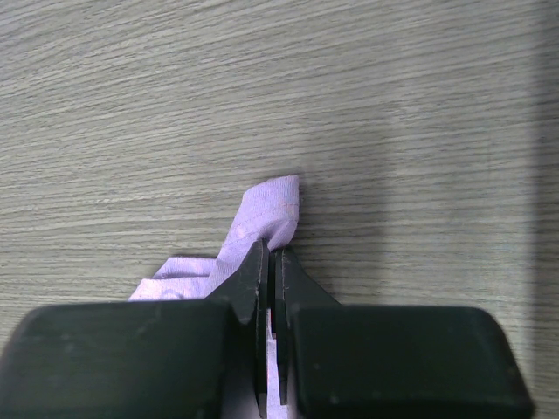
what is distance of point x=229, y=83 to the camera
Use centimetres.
Roughly 15.1 cm from the viewpoint.
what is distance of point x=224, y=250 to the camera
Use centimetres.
Roughly 15.7 cm from the viewpoint.
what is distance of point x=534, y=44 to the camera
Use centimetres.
Roughly 11.4 cm from the viewpoint.
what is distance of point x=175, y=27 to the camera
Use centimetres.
Roughly 15.6 cm from the viewpoint.
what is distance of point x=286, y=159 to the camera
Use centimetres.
Roughly 14.6 cm from the viewpoint.
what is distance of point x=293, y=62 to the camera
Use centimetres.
Roughly 14.1 cm from the viewpoint.
